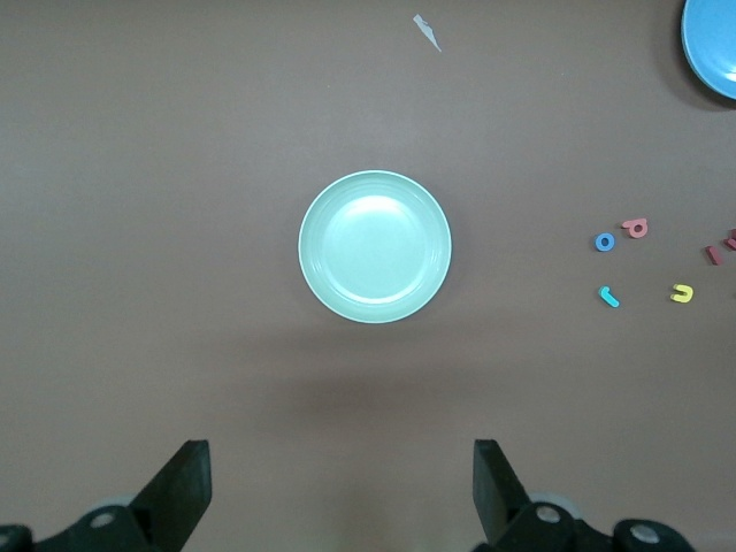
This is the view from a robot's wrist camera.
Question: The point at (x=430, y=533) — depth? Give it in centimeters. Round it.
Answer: Estimated at 66 cm.

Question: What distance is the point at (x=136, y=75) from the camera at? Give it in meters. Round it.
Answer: Close to 0.57 m.

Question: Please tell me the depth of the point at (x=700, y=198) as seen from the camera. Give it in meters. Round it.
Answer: It's about 0.59 m away.

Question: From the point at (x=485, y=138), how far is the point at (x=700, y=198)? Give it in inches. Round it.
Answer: About 12 in.

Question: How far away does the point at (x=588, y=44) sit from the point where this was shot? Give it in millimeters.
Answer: Around 565 mm.

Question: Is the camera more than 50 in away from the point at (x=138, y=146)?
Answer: no

